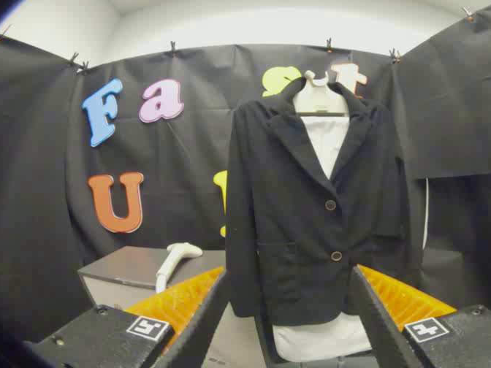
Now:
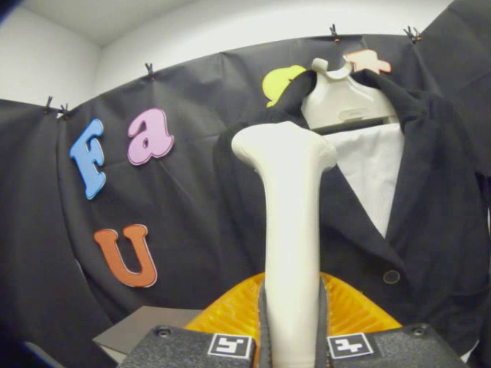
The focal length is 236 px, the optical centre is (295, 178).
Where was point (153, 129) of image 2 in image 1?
[167, 96]
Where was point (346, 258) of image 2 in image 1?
[302, 186]
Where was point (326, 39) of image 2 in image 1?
[321, 50]
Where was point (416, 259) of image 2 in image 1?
[343, 196]
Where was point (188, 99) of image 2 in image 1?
[201, 77]
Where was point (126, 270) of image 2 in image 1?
[111, 215]
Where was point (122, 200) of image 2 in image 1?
[125, 150]
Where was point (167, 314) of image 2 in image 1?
[149, 253]
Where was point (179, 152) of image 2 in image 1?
[185, 117]
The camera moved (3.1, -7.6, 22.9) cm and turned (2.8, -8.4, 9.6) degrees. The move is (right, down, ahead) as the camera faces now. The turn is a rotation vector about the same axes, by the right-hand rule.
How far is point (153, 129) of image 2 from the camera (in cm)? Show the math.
Match in image 1: (167, 96)
Lens distortion: too large to triangulate
Depth ≈ 73.7 cm
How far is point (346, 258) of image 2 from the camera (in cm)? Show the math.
Match in image 1: (302, 186)
Lens distortion: too large to triangulate
Depth ≈ 26.8 cm
